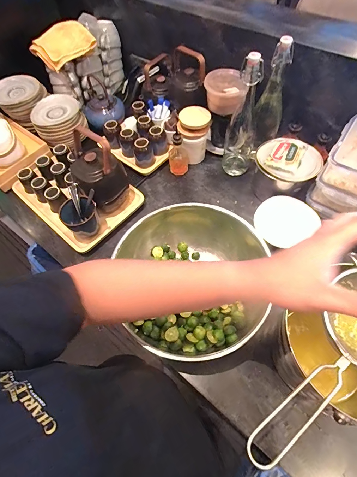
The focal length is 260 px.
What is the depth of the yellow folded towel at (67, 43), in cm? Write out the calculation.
Endpoints: (42, 61), (86, 28)
True size ~ 17.5 cm
Apparent size = sqrt((86 - 42)**2 + (61 - 28)**2) = 55 px
Depth = focal length * true size / apparent size = 260 * 17.5 / 55 = 82.7 cm
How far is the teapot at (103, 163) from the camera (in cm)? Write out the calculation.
Endpoints: (74, 129), (121, 204)
True size ~ 22.0 cm
Apparent size = sqrt((121 - 74)**2 + (204 - 129)**2) = 89 px
Depth = focal length * true size / apparent size = 260 * 22.0 / 89 = 64.3 cm
